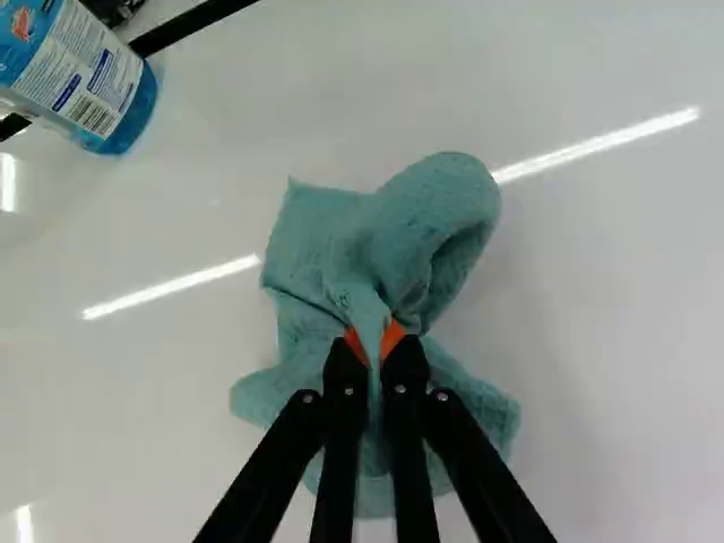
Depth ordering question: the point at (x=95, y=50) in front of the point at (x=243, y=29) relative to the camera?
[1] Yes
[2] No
1
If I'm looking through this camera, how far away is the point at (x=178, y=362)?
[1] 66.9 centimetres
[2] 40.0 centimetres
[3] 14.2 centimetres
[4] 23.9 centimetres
4
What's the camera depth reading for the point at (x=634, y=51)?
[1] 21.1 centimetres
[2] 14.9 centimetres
1
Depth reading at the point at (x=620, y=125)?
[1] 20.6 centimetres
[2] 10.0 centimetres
1
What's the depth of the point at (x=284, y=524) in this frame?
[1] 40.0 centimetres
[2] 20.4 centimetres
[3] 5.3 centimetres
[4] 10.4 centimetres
2
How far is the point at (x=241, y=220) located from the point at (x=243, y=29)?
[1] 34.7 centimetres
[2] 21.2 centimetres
2
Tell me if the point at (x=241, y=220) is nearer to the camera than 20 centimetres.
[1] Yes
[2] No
2
